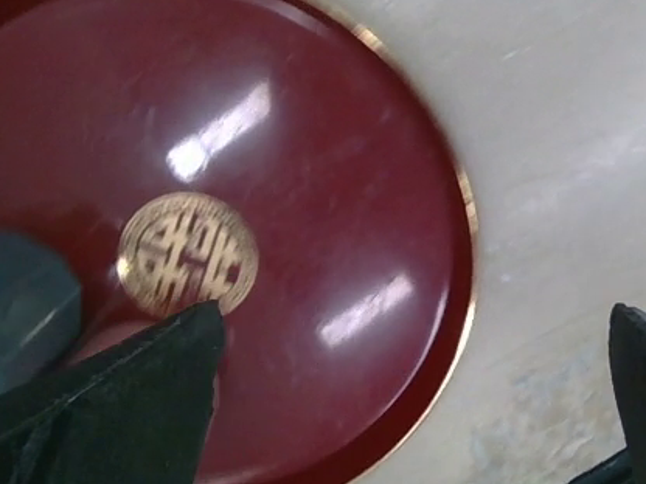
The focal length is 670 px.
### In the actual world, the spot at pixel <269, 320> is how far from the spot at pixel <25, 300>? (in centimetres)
The distance is about 11.6 cm.

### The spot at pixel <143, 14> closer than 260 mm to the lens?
no

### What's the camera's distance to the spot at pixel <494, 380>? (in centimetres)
Maybe 39.0 cm.

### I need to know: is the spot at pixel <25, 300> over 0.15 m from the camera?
yes

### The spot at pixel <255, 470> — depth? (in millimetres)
The depth is 408 mm.

